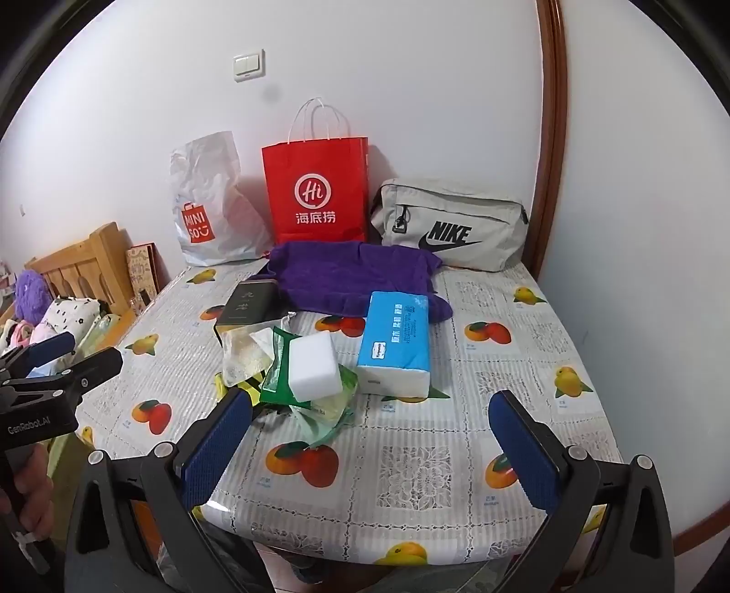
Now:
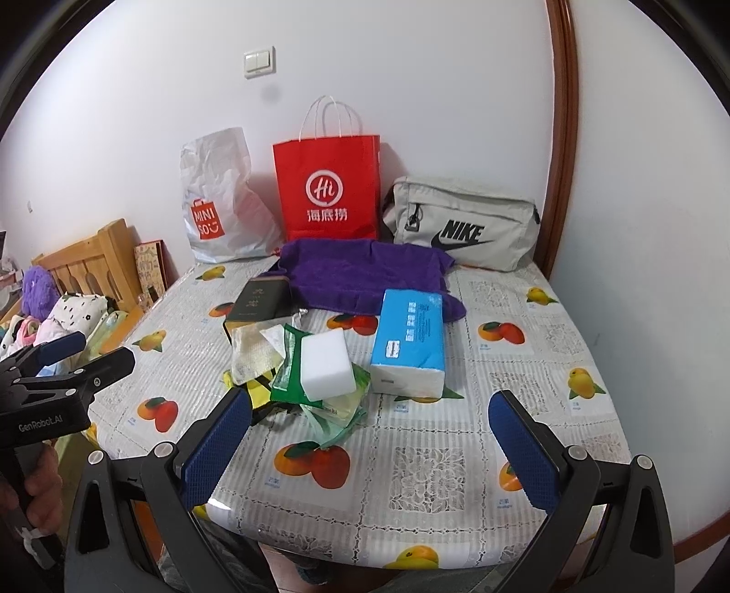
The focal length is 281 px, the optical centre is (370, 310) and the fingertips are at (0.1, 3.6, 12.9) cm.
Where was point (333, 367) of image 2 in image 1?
[321, 368]
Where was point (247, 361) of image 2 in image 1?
[237, 364]
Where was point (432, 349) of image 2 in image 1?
[418, 350]
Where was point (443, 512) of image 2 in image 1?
[430, 510]
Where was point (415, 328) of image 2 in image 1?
[401, 329]
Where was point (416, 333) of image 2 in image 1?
[402, 334]
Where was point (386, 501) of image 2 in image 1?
[374, 499]
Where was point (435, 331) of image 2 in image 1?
[420, 332]
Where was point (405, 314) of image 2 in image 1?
[391, 316]
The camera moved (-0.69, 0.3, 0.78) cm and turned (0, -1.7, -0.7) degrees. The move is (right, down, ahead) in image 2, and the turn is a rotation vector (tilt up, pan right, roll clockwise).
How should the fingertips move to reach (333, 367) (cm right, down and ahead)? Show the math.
In image 1: (321, 368)
Lens distortion: small
With the camera's turn undone = (321, 368) rotated by (0, 1.7, 0.7) degrees = (329, 367)
Disparity in x = 329 − 333 = -4 px, too small to triangulate
Depth ≈ 26.5 cm
Right of the camera ≈ -3.6 cm
Down from the camera ≈ 5.5 cm
From the fingertips = (right, down, depth) − fingertips = (-3.6, 5.5, 26.5) − (0.1, 3.6, 12.9) = (-3.7, 1.9, 13.6) cm
If I closed now, would that point be between the fingertips? no
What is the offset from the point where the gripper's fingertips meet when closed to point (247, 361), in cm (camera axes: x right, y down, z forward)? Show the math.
In image 1: (237, 364)
Lens distortion: small
With the camera's turn undone = (237, 364) rotated by (0, 1.7, 0.7) degrees = (246, 362)
Disparity in x = 246 − 247 = -1 px, too small to triangulate
Depth ≈ 33.6 cm
Right of the camera ≈ -16.1 cm
Down from the camera ≈ 6.7 cm
From the fingertips = (right, down, depth) − fingertips = (-16.1, 6.7, 33.6) − (0.1, 3.6, 12.9) = (-16.2, 3.1, 20.7) cm
If I closed now, would that point be between the fingertips? no
